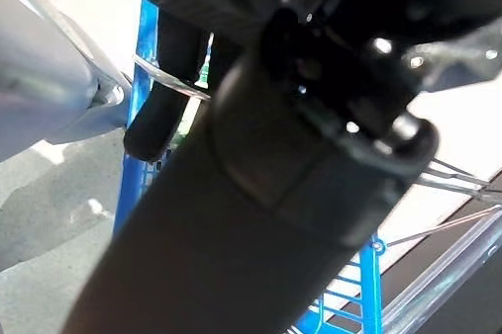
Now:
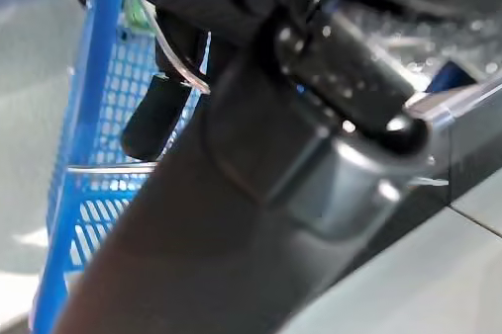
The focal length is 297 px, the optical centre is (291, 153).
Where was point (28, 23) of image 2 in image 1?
[94, 166]
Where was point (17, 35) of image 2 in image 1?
[83, 179]
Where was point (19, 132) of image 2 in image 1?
[75, 281]
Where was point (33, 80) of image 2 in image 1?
[94, 222]
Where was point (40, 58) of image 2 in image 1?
[103, 199]
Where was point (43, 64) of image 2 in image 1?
[105, 205]
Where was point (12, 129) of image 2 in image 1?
[68, 279]
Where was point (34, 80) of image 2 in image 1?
[95, 222]
